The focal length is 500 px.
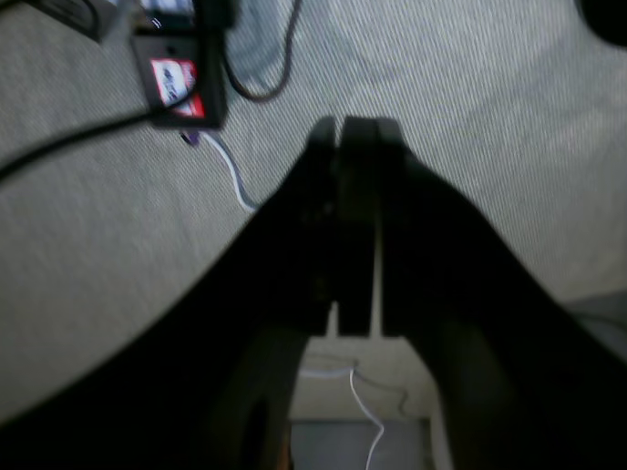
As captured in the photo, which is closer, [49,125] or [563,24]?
[563,24]

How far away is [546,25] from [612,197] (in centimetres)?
33.9

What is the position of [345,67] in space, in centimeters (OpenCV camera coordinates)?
(4.3, -21.5, 62.6)

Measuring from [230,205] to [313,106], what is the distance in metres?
0.226

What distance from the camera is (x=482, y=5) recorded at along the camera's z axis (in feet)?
1.848

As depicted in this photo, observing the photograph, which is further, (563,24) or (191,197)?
(191,197)

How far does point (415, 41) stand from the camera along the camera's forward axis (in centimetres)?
59.7

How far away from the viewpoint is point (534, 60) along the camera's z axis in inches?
23.88

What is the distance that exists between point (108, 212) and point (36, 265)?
0.190 meters

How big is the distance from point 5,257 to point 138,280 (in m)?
0.210

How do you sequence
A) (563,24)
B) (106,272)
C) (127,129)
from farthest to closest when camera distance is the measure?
(106,272) → (127,129) → (563,24)

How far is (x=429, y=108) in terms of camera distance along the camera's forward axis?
662 millimetres

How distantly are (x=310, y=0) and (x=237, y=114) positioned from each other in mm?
184

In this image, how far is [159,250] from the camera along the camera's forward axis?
0.872 m

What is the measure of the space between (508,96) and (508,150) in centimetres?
9.3

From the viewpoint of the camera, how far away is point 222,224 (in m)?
0.831

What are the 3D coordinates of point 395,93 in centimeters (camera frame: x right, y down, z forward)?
(11.0, -19.0, 64.9)

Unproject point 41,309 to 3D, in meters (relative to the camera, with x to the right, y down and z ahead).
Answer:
(-0.493, 0.133, 0.983)

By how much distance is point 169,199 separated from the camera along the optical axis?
2.604ft

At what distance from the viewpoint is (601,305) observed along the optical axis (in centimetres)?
96.2

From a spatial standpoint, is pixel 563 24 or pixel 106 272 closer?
pixel 563 24

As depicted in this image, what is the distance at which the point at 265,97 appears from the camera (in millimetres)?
660

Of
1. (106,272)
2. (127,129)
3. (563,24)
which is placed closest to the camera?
(563,24)
